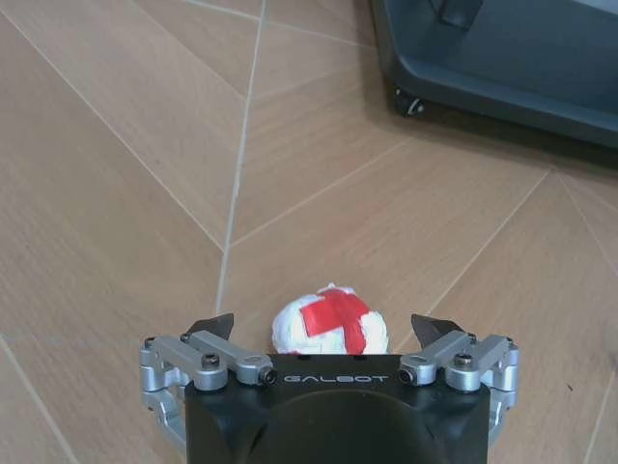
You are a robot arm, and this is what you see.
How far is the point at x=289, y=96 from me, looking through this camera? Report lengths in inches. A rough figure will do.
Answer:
approximately 17 in
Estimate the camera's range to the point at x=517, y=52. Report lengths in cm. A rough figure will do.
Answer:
approximately 45 cm
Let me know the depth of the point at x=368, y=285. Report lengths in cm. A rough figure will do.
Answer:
approximately 30 cm
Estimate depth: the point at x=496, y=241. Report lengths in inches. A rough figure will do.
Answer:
approximately 15 in
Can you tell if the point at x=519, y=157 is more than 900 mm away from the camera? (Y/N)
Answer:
N
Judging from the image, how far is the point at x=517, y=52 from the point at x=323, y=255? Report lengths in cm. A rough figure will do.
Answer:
approximately 37 cm
